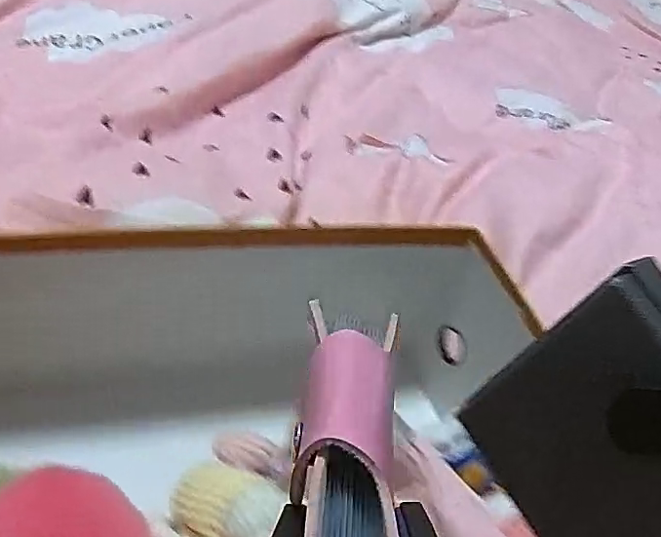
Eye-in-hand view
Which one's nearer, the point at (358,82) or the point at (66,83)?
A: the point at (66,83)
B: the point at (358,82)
A
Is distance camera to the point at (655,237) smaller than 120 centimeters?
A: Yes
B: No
A
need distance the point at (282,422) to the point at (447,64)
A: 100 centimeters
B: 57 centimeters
B
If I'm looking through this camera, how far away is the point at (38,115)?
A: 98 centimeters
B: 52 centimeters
B
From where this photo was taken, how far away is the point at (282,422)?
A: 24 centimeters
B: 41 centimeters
B
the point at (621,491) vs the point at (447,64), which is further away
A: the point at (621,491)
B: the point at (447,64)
B
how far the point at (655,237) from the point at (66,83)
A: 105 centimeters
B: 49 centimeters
B
